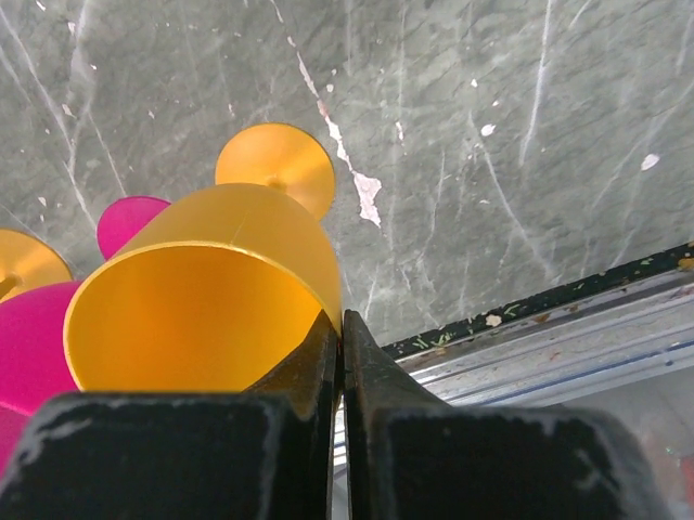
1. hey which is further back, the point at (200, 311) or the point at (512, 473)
point at (200, 311)
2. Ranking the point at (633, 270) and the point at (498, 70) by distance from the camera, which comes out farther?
point at (633, 270)
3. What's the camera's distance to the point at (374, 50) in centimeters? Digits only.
22.9
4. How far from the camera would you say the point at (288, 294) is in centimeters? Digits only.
18.4
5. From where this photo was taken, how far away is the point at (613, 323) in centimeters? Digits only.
33.0
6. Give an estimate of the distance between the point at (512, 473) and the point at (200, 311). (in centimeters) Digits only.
16.4
